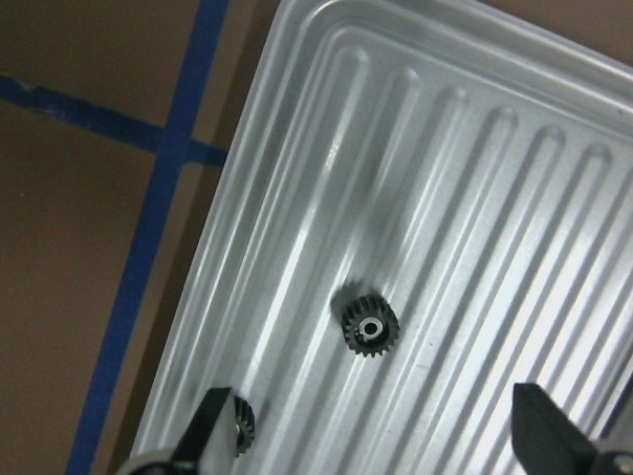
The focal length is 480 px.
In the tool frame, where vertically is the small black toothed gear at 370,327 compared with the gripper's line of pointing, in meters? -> 0.016 metres up
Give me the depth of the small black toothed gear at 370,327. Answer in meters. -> 0.188 metres
